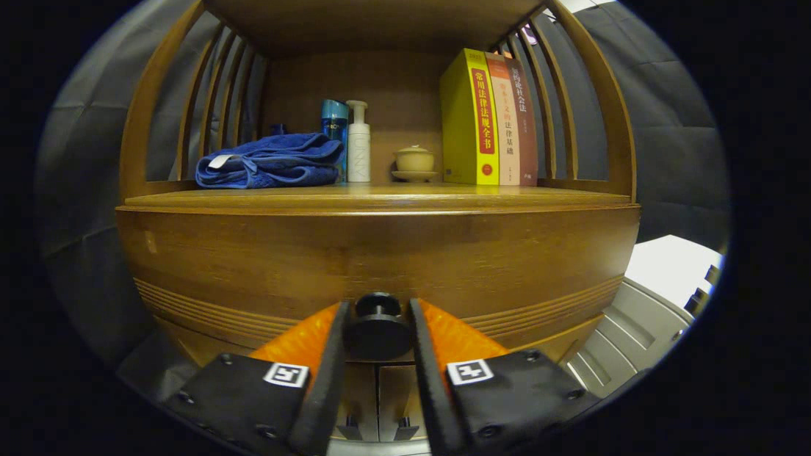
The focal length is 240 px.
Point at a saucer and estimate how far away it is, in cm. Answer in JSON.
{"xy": [414, 176], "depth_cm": 45.8}
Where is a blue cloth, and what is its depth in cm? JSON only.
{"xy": [290, 160], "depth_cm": 26.8}
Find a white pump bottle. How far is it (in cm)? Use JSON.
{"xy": [359, 128], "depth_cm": 47.2}
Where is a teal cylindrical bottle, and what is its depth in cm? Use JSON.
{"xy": [336, 109], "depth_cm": 44.7}
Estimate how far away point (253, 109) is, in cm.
44.9
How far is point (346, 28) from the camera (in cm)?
37.0
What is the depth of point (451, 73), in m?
0.403
